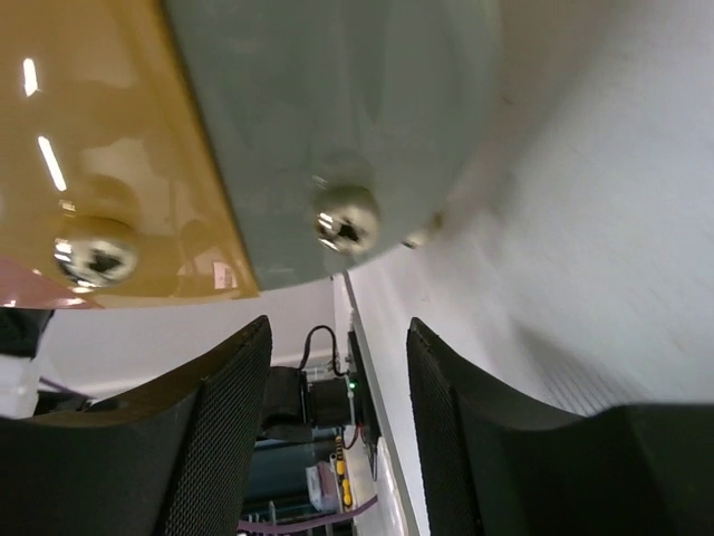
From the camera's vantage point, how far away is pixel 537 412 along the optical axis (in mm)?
71

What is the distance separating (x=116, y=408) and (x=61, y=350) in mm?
939

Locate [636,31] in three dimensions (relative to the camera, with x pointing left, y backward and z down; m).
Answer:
(-0.061, -0.094, -0.053)

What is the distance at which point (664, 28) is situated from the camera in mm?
87

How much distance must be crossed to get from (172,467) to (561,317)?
111 millimetres

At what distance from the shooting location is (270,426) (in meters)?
0.517

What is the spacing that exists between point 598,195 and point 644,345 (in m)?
0.038

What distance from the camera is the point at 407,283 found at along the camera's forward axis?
0.314 meters

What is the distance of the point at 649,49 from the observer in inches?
3.57

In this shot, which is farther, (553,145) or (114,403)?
(553,145)

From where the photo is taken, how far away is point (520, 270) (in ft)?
0.501

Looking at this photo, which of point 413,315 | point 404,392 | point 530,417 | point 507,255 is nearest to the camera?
point 530,417

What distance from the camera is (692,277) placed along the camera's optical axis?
0.282ft

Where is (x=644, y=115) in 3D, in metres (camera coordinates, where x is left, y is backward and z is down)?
(-0.062, -0.094, -0.034)

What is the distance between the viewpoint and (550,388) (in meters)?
0.140
